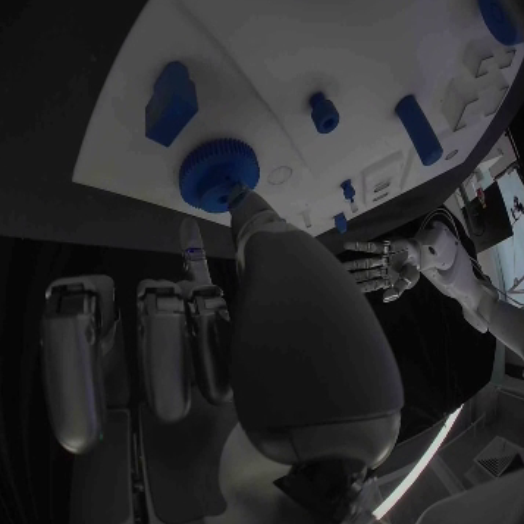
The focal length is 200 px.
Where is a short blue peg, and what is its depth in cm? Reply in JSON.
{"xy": [322, 112], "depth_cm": 8.2}
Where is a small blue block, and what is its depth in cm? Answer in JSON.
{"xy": [169, 102], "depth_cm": 6.0}
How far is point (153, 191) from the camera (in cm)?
14.6
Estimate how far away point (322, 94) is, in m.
0.08
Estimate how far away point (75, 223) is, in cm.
15.0
